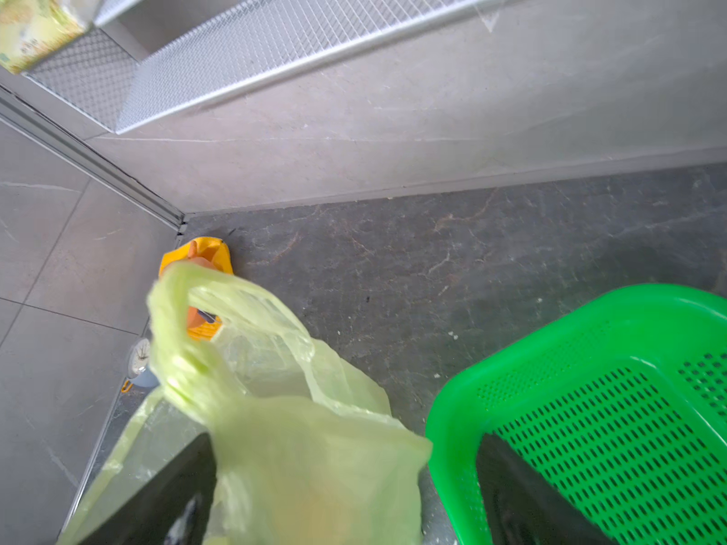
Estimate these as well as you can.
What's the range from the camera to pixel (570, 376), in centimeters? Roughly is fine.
The depth is 33 centimeters.

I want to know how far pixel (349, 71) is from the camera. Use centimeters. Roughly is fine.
36 centimeters from the camera.

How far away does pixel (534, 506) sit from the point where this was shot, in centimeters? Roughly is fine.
Approximately 7 centimeters.

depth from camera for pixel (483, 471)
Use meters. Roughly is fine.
0.09 meters from the camera.

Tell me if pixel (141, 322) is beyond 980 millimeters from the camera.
No.

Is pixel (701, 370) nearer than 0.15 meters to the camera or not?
No.

